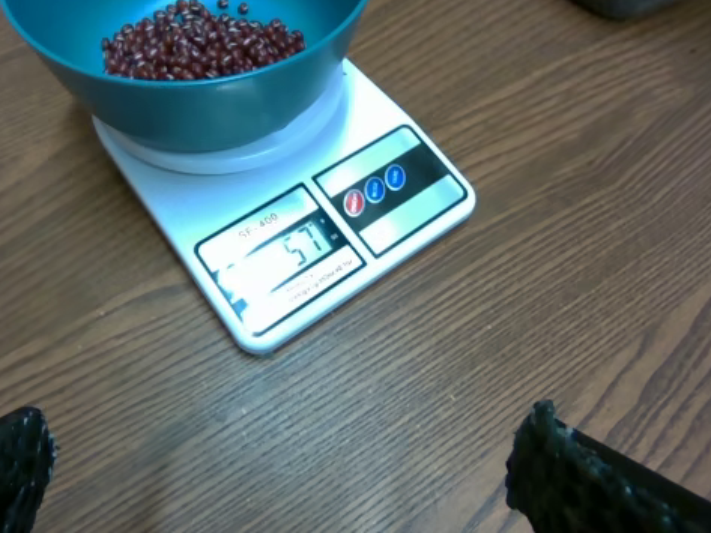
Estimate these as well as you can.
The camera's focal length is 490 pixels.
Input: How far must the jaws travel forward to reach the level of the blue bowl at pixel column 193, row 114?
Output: 130 mm
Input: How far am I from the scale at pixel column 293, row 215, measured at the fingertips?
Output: 165 mm
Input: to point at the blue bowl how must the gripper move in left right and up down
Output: 38 mm left / 40 mm up
